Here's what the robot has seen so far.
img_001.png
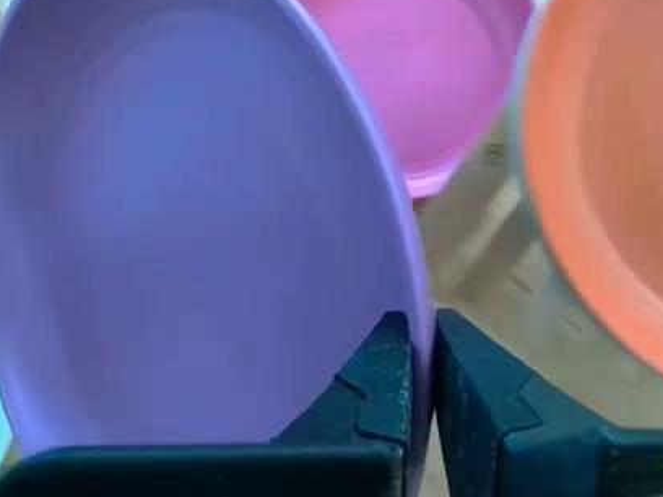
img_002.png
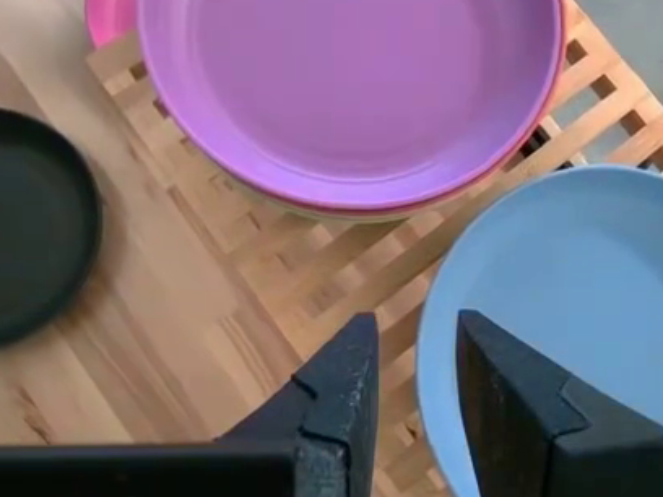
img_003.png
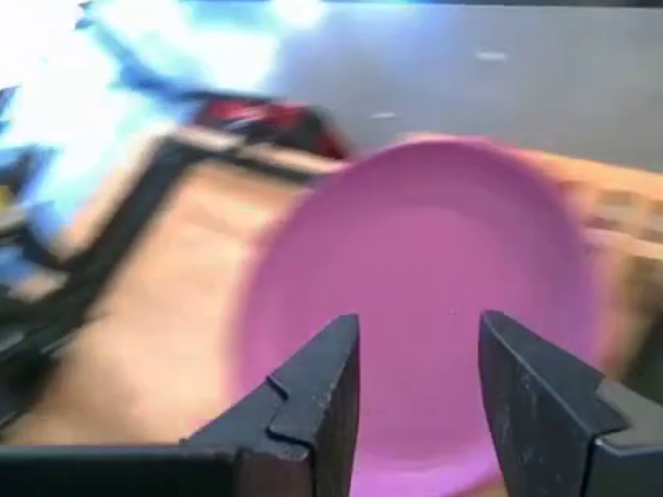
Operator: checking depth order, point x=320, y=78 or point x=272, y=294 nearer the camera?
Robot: Point x=272, y=294
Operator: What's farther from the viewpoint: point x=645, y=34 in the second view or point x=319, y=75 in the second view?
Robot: Point x=645, y=34 in the second view
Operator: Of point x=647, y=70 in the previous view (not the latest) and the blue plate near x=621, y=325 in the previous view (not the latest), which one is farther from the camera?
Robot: Point x=647, y=70 in the previous view (not the latest)
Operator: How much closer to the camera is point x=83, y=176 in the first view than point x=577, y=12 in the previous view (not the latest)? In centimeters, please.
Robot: 11.6 cm
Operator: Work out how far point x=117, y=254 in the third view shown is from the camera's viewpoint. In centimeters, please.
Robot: 75.5 cm
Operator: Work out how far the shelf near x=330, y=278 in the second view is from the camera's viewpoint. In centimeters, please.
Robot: 27.6 cm
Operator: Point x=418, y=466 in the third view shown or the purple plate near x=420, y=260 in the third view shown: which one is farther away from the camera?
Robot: The purple plate near x=420, y=260 in the third view shown
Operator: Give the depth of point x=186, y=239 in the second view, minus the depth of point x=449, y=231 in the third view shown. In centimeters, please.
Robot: 16.6 cm
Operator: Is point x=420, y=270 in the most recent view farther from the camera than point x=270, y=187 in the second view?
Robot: Yep
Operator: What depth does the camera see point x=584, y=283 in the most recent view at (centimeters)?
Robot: 22.2 cm
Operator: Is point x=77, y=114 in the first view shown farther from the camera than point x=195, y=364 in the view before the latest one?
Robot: Nope
